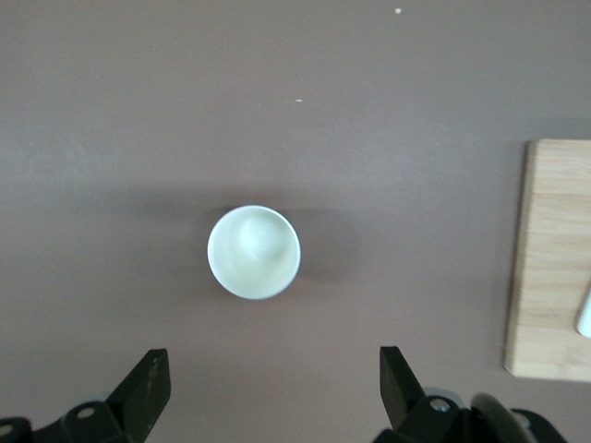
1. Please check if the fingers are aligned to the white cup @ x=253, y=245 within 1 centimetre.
Nope.
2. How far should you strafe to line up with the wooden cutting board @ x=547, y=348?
That's 25.9 centimetres right.
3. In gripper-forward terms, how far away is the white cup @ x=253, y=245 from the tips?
20.8 centimetres more.
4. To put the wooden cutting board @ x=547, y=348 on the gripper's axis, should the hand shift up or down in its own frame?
Shift down.
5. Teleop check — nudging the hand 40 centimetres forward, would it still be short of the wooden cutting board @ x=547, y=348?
Nope.
